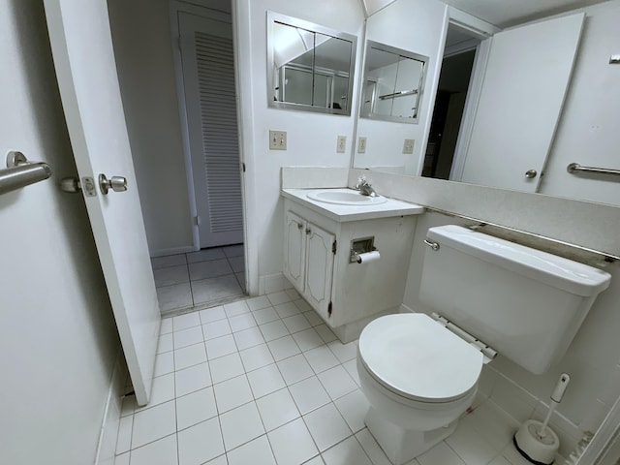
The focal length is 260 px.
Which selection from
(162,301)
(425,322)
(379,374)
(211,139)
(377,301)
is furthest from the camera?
(211,139)

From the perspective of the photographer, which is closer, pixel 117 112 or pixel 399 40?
pixel 117 112

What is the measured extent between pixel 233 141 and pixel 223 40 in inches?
31.1

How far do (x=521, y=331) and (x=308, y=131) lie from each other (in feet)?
4.73

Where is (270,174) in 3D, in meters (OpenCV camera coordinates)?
(-0.25, -0.36, 1.63)

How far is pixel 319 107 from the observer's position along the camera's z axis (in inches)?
64.7

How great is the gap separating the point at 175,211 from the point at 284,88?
60.6 inches

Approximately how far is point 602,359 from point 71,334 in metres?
1.61

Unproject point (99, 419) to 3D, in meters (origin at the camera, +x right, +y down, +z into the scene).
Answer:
(-0.67, 0.60, 0.82)

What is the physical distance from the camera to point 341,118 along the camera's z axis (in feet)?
5.66

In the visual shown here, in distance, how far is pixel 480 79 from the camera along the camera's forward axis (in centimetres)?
116

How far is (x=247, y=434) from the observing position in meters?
0.98

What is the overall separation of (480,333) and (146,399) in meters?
1.34

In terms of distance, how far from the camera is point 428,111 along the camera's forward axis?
1.46 meters

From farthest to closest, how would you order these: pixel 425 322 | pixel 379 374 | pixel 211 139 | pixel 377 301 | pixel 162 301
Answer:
1. pixel 211 139
2. pixel 162 301
3. pixel 377 301
4. pixel 425 322
5. pixel 379 374

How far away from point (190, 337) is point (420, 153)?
1680mm

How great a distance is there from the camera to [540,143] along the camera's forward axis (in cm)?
99

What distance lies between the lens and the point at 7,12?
0.56 m

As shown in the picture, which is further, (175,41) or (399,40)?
(175,41)

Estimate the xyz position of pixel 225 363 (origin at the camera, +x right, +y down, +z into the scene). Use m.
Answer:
(-0.42, 0.66, 1.29)

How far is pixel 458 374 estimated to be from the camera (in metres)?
0.79

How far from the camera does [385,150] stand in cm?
170

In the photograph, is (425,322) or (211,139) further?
(211,139)
